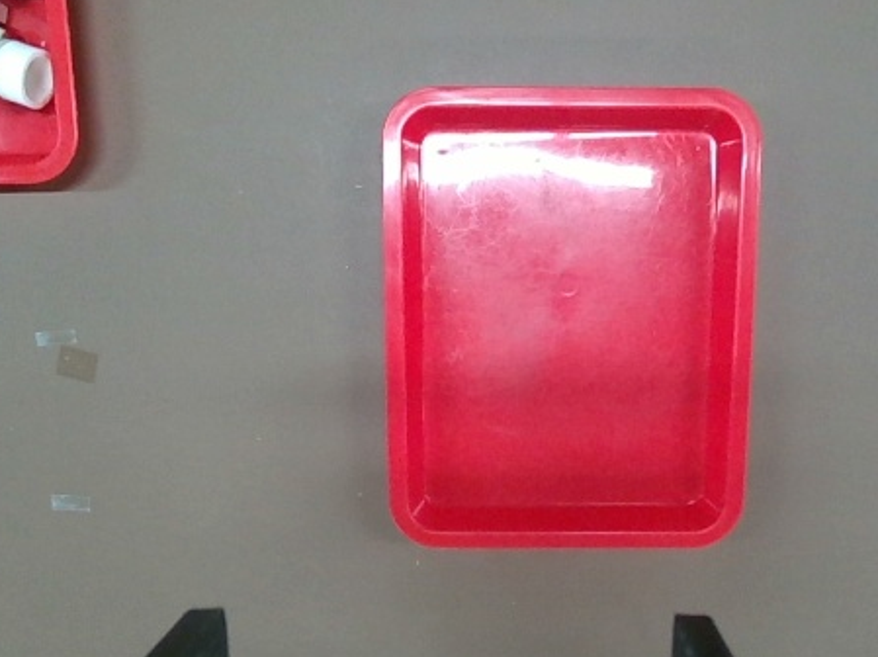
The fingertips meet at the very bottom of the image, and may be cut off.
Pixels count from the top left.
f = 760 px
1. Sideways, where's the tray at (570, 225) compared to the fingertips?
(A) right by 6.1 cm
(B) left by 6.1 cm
(A) right by 6.1 cm
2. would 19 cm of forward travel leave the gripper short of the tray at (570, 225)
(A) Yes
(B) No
(A) Yes
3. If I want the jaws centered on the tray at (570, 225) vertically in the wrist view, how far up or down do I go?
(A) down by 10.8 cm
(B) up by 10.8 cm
(B) up by 10.8 cm
